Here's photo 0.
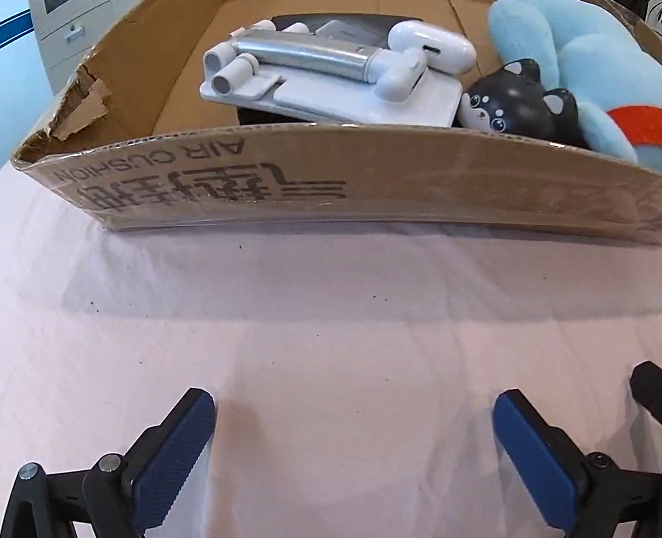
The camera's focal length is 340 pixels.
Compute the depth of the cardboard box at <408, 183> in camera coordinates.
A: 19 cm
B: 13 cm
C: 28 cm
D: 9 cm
B
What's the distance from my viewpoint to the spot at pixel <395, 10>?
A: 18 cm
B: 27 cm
B
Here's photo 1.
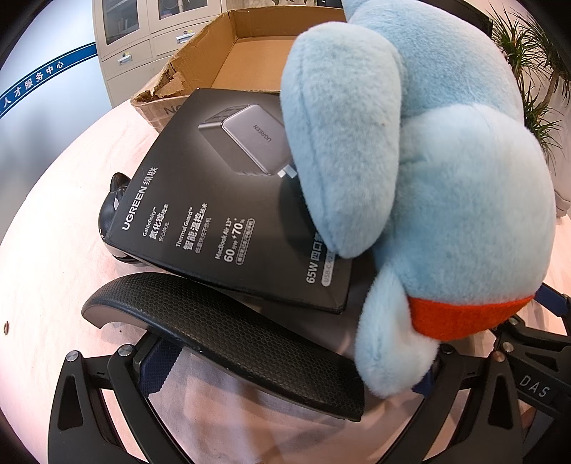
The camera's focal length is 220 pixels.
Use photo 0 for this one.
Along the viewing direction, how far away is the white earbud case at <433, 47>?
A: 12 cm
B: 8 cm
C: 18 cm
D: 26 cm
A
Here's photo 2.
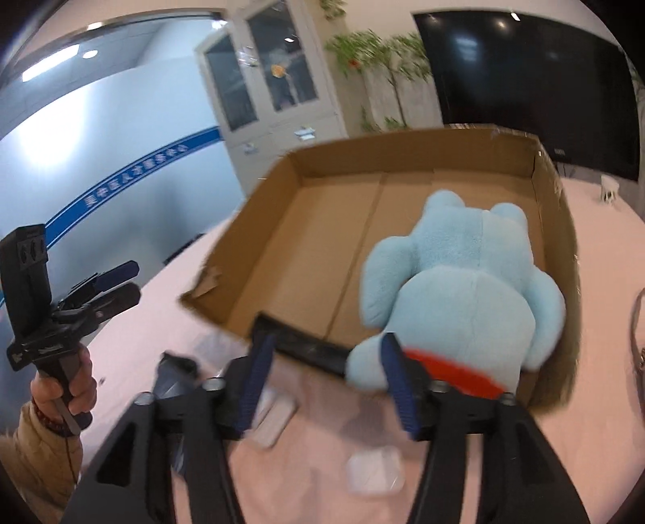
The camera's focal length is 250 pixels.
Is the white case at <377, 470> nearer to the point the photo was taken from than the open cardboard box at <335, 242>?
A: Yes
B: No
A
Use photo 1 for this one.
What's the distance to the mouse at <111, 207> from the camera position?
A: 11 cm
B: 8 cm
A
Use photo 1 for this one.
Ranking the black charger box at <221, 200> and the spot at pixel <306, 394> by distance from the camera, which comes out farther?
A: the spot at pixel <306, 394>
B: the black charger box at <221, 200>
B
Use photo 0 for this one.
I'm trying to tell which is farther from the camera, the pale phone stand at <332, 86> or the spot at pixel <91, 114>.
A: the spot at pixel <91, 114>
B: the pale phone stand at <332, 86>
A
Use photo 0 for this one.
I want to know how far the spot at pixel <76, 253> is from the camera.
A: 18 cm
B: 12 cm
A
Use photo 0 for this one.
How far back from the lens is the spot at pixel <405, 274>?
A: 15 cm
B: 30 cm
A
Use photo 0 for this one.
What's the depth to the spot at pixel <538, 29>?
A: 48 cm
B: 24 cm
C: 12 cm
C
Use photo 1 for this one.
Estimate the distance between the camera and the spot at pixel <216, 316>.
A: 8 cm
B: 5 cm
A
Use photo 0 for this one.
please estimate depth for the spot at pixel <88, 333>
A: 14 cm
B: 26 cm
A
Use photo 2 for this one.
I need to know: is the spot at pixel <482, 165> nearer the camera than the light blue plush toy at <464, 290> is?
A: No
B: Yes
A
